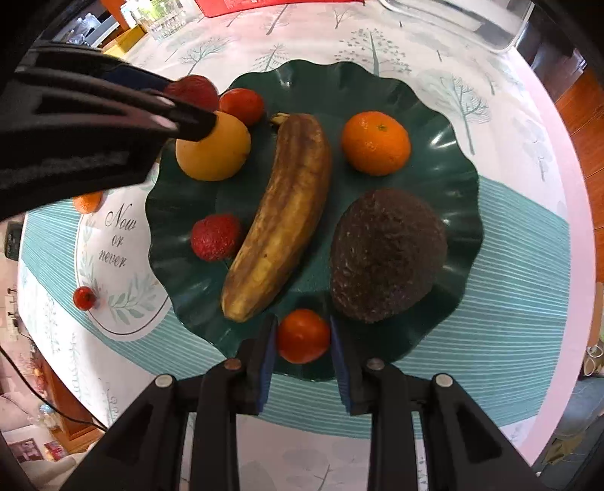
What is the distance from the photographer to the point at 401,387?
0.063 meters

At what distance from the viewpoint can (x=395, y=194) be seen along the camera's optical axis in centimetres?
10.2

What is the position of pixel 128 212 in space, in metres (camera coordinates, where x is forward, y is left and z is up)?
(0.178, 0.173, 0.048)

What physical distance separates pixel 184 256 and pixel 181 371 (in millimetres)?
97

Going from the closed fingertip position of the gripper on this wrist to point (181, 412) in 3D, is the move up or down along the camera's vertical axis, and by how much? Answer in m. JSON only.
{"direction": "down", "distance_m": 0.018}

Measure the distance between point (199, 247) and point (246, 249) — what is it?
3.4cm

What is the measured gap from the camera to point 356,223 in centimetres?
10.2

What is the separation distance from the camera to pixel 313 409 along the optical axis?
14.3 cm

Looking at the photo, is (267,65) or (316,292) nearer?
(316,292)

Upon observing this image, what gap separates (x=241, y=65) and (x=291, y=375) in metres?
0.303

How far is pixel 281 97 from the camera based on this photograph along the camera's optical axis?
0.517ft

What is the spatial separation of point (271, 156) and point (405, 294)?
0.428 feet

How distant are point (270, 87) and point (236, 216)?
11.8 centimetres

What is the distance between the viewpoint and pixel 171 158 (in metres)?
0.151

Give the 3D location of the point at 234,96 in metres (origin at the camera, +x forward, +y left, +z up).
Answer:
(0.138, 0.052, 0.124)

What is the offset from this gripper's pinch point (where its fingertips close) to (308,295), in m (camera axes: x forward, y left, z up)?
(0.015, -0.003, 0.014)

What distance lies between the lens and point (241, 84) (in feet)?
0.497

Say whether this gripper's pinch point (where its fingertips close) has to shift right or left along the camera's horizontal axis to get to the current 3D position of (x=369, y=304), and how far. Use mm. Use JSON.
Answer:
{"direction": "right", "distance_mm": 30}

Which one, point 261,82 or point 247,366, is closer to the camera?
point 247,366

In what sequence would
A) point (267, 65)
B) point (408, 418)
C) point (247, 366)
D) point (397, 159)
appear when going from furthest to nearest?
point (267, 65) → point (397, 159) → point (247, 366) → point (408, 418)

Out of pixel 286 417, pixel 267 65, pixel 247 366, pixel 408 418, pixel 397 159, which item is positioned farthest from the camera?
pixel 267 65

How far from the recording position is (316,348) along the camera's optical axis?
0.359 ft

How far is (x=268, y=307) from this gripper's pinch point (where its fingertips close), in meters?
0.028

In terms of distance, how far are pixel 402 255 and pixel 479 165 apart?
15.4 cm

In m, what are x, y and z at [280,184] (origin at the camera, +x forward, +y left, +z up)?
(0.119, 0.012, 0.040)

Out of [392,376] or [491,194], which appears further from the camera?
[491,194]

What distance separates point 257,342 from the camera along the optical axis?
3.66 inches
